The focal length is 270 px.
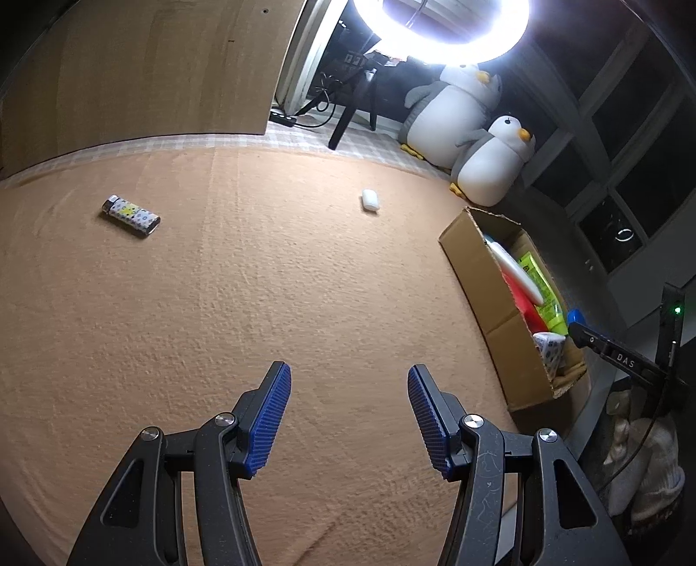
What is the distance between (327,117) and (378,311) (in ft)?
1.476

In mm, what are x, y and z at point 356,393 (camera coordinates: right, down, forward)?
(6, 78, 206)

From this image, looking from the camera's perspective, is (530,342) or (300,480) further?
(530,342)

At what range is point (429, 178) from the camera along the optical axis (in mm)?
474

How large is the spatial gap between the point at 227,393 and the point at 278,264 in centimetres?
12.5

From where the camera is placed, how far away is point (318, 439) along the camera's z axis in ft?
0.576

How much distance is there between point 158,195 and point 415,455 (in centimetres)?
36.4

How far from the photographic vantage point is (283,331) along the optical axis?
0.210 m

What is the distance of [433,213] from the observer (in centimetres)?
40.0

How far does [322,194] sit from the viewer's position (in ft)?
1.044

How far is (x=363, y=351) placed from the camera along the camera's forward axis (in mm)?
229

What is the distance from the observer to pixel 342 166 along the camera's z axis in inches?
14.71

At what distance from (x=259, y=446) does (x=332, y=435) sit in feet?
0.407

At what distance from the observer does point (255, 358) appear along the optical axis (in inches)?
7.49

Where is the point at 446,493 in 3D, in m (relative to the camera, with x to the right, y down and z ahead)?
(0.086, 0.176, 0.180)

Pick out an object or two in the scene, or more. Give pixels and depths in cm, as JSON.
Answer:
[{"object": "small white case", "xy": [370, 200], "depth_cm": 33.2}, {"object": "lighter", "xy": [130, 215], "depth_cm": 19.0}]

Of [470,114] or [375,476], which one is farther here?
[470,114]

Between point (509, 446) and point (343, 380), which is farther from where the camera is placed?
point (343, 380)
